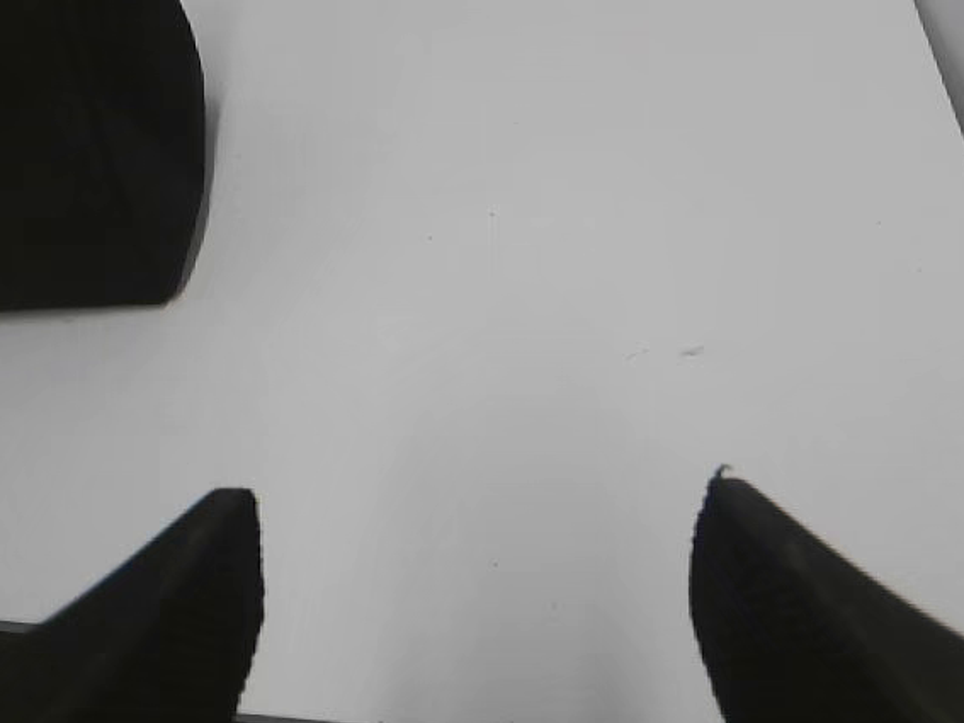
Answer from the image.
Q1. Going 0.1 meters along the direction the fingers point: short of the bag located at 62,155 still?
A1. Yes.

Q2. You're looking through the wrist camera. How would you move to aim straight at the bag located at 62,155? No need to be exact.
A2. Left by 0.15 meters, up by 0.02 meters.

